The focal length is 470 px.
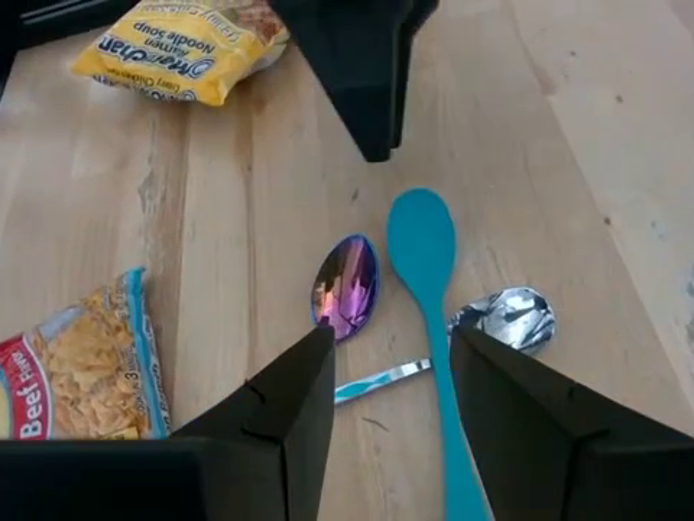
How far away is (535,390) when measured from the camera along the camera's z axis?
0.072m

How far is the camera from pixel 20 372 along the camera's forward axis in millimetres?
218

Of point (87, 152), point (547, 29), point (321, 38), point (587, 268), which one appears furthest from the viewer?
point (87, 152)

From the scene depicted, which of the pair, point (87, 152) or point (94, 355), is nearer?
point (94, 355)

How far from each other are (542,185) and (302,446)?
0.228 meters

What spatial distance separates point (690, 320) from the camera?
206 millimetres

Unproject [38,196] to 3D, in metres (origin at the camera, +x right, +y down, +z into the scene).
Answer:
(-0.223, -0.046, 0.336)

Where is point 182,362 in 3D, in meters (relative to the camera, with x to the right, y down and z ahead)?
(-0.087, 0.054, 0.248)

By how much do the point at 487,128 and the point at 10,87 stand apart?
0.412 m

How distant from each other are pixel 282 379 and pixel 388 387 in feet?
0.500

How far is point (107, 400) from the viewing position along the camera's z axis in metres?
0.210

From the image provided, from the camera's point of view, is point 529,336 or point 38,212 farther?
point 38,212

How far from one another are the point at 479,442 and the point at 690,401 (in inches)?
6.21

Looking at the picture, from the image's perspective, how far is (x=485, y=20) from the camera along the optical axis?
32.5cm

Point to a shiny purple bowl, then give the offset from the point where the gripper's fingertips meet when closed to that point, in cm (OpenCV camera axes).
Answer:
(347, 282), offset (-1.0, -0.8, 12.5)

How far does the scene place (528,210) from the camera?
0.249 meters

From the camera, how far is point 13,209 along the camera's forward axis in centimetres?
33.5

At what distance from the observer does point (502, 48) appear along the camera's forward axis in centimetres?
30.9

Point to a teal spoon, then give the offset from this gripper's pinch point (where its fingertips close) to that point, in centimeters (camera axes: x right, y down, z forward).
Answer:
(424, 246), offset (2.9, -2.6, 13.2)
